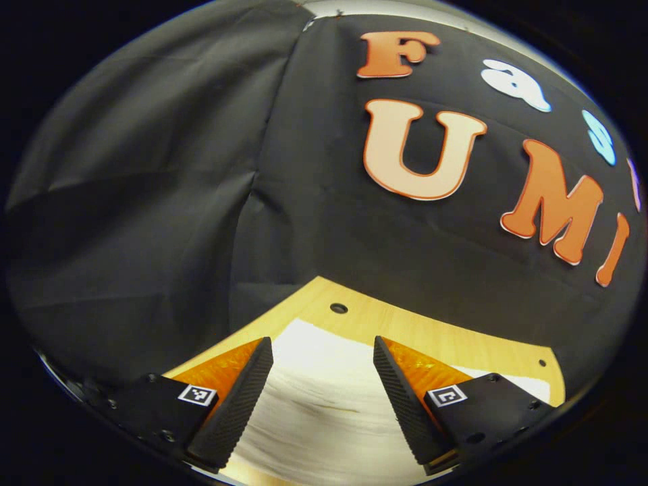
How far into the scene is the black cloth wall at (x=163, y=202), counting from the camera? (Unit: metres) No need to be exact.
Roughly 0.47 metres.
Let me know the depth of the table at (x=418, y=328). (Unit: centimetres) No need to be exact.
About 50 centimetres.
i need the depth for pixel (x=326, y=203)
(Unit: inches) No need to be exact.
It's about 27 inches away.
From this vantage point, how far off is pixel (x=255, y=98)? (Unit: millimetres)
550 millimetres.
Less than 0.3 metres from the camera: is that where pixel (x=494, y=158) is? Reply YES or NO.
NO
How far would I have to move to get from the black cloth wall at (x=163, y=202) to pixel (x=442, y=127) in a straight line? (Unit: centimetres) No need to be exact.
Close to 84 centimetres.
